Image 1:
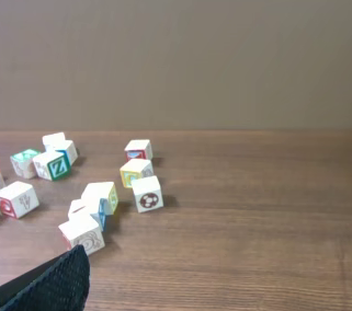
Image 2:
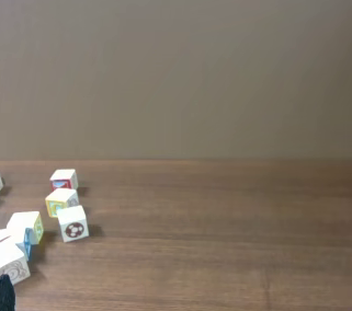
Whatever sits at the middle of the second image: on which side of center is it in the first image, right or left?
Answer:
Right
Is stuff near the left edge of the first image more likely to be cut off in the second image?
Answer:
Yes
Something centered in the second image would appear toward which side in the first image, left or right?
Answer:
Right
